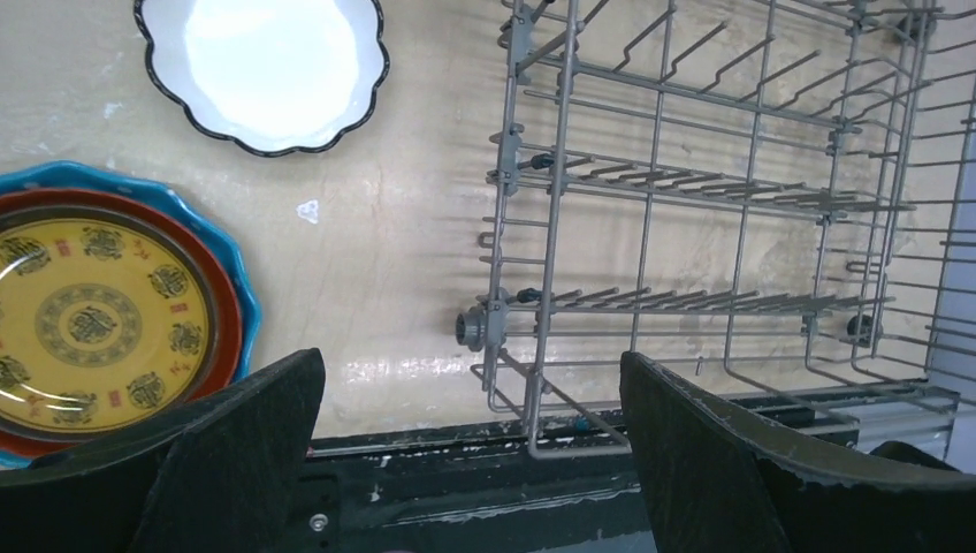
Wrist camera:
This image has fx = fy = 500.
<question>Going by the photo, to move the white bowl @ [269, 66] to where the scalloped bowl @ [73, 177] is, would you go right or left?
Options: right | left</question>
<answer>left</answer>
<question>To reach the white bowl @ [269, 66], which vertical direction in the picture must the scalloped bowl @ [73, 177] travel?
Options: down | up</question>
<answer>up</answer>
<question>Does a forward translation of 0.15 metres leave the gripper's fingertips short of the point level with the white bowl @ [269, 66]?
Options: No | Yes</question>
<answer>Yes</answer>
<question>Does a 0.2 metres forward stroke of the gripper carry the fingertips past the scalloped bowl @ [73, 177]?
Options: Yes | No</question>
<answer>Yes</answer>
